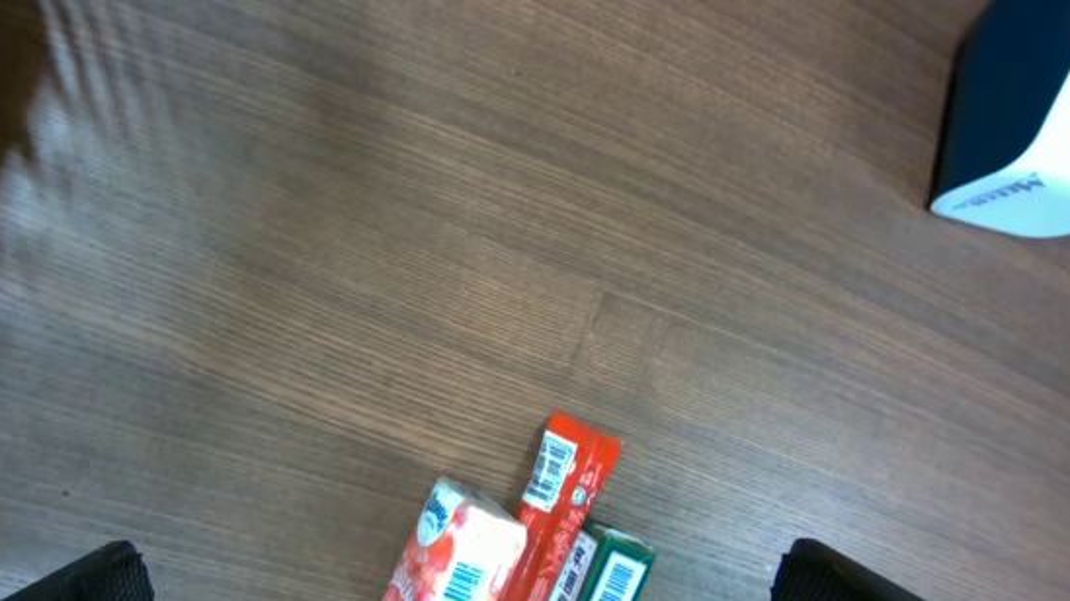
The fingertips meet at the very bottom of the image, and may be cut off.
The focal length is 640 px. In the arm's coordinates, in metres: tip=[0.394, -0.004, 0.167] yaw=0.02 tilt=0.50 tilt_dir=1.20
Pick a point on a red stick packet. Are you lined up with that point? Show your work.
Red stick packet: at (578, 451)
Where the gripper would land: (377, 433)
Error right in the picture ~ 0.088 m
Error up in the picture ~ -0.009 m
Picture right, in the arm's axes = (cos(yaw), sin(yaw)) = (cos(0.02), sin(0.02)) = (1.000, 0.020)
Picture up, in the arm's axes = (-sin(yaw), cos(yaw)) = (-0.020, 1.000)
Move = error right * picture right + error up * picture up = 0.088 * (1.000, 0.020) + (-0.009) * (-0.020, 1.000) = (0.088, -0.007) m
Target = tip + move = (0.394, -0.004) + (0.088, -0.007) = (0.482, -0.011) m
Length of the move = sqrt(0.088**2 + (-0.007)**2) = 0.088 m
Lined up (within 0.02 m)? 0.088 >= 0.02, so no
